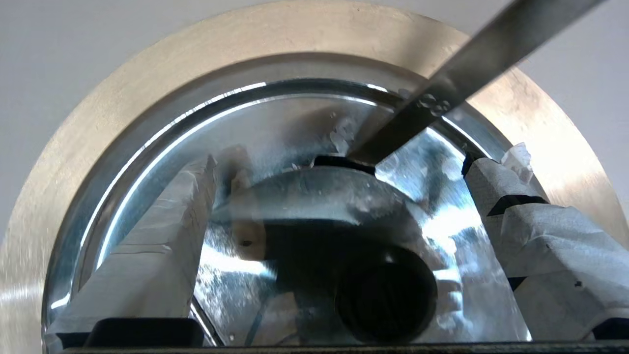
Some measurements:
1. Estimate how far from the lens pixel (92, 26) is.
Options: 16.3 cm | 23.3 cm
16.3 cm
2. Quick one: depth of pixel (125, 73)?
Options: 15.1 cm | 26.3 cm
15.1 cm
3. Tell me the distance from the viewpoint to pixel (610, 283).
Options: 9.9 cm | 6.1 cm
6.1 cm
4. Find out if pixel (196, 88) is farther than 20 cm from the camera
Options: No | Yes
No
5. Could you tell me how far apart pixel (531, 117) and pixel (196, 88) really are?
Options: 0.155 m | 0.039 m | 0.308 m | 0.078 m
0.155 m
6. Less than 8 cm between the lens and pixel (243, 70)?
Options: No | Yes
No
